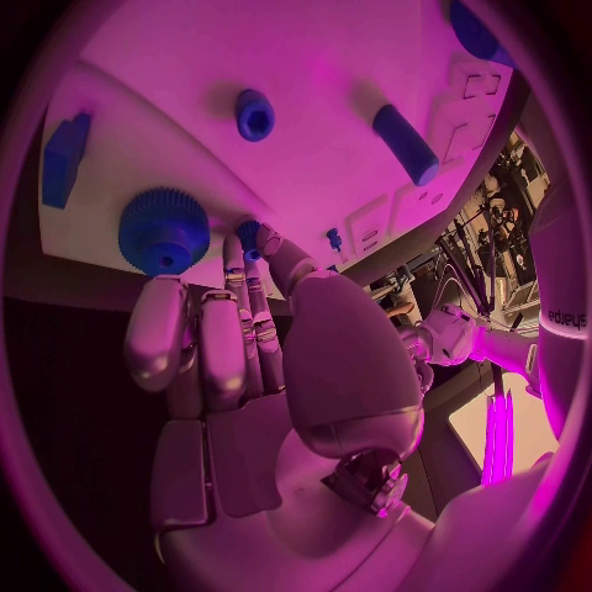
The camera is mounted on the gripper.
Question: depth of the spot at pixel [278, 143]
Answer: 0.077 m

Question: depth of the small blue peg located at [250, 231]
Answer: 0.120 m

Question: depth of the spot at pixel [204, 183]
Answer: 0.079 m

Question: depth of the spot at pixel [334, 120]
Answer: 0.073 m

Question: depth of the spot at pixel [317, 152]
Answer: 0.090 m

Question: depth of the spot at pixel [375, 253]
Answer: 0.320 m

